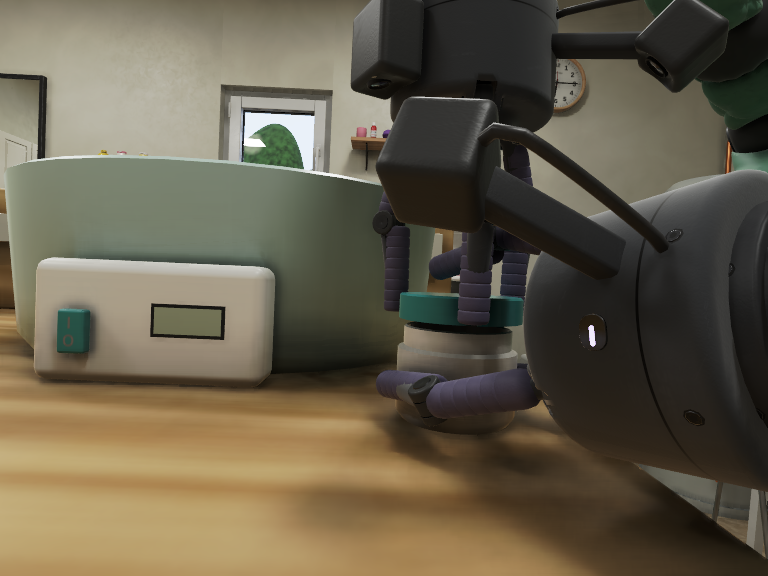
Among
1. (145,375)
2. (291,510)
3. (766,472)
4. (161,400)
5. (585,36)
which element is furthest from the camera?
(145,375)

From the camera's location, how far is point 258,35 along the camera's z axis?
2385 millimetres

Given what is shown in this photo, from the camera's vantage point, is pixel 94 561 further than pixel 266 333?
No

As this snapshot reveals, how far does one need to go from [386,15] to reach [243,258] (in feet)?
0.56

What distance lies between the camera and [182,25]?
2.38 meters

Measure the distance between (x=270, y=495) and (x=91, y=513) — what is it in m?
0.05

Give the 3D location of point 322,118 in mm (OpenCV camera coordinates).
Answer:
(-337, -930, 2442)

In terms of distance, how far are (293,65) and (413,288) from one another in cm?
239.3

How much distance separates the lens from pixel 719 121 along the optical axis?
2.43m

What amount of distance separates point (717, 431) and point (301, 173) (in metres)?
0.26

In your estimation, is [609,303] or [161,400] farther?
[161,400]

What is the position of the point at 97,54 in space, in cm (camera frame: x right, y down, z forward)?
(-152.9, -124.6, 237.6)

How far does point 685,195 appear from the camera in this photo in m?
0.11

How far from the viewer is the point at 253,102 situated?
2435 mm

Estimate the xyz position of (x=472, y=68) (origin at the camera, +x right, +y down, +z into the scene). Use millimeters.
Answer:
(38, -95, 192)

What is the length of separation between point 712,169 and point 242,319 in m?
2.95

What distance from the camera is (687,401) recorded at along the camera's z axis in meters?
0.10

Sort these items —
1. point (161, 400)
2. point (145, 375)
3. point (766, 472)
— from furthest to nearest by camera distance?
point (145, 375) > point (161, 400) > point (766, 472)

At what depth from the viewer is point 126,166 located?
282mm

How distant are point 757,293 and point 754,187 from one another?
3.4 cm

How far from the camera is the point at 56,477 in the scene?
0.15 metres

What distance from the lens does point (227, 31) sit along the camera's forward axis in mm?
2382

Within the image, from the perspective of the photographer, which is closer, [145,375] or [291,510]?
[291,510]
